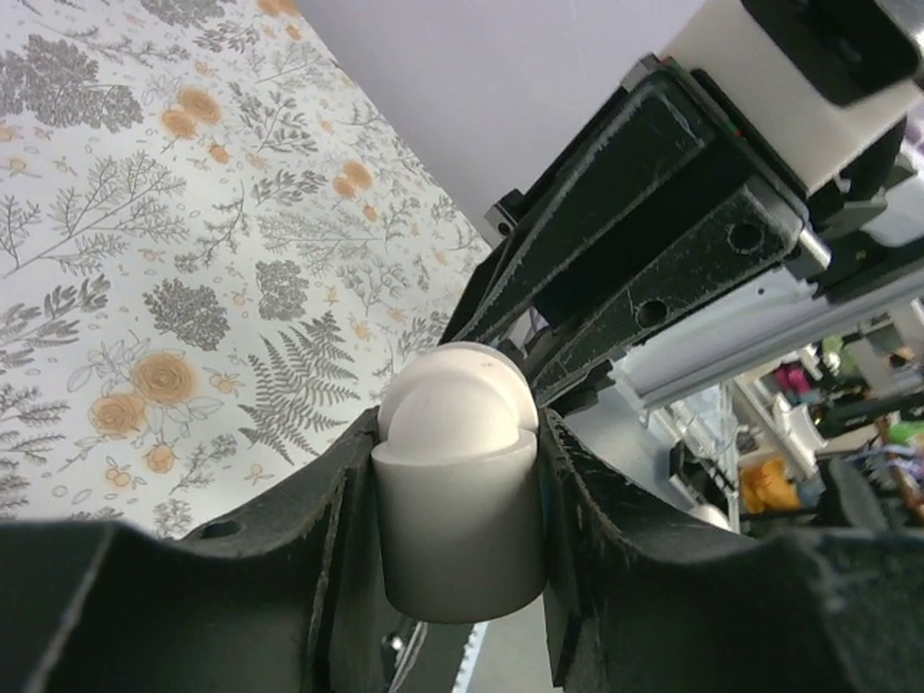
[request] Next: overall length of the white fitting at <454, 458>. (in cm)
[reply] roughly 5.7 centimeters
[request] will need to grip the white fitting at <454, 458>, how wide is it
(in cm)
[reply] roughly 3.2 centimeters
[request] At what distance from the camera does the white fitting at <454, 458> appear? (in cm)
[reply] roughly 10.6 centimeters
